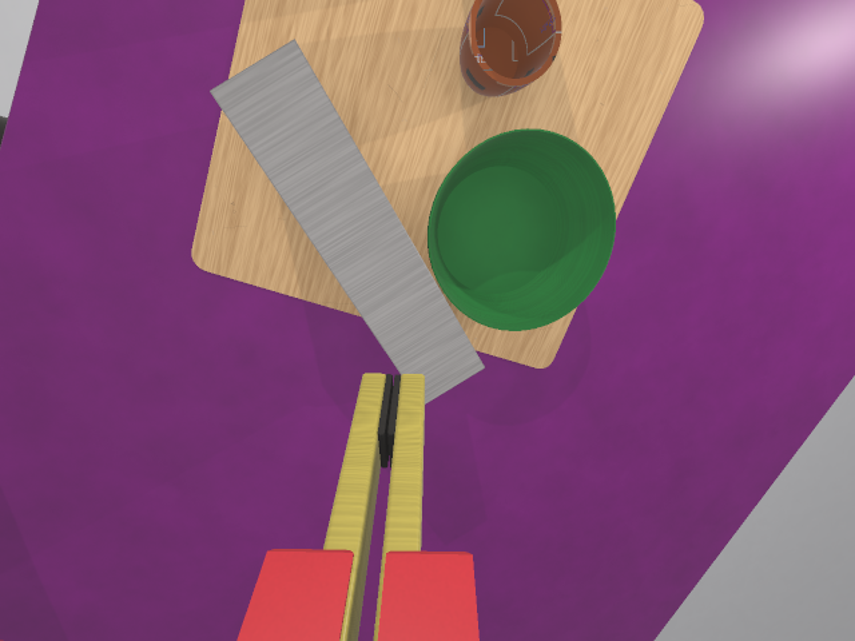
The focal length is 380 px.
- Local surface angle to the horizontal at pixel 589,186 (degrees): 78
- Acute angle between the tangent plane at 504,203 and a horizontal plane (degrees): 0
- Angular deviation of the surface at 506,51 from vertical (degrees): 90
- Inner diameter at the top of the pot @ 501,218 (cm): 15.5
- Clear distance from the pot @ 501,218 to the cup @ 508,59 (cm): 3.0
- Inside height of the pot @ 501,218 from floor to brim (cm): 6.2
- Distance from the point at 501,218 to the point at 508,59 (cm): 12.9
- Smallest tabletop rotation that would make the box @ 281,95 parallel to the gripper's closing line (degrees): 59
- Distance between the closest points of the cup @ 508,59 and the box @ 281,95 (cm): 10.7
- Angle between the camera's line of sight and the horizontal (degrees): 72
